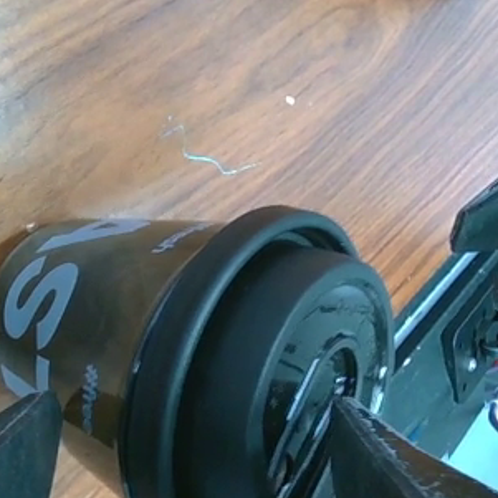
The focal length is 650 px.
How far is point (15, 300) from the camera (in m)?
0.178
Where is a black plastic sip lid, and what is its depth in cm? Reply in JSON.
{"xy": [273, 326], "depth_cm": 13.1}
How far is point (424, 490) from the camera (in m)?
0.088
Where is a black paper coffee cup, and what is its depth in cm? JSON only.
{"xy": [196, 348], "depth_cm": 13.2}
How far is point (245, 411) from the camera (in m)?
0.126
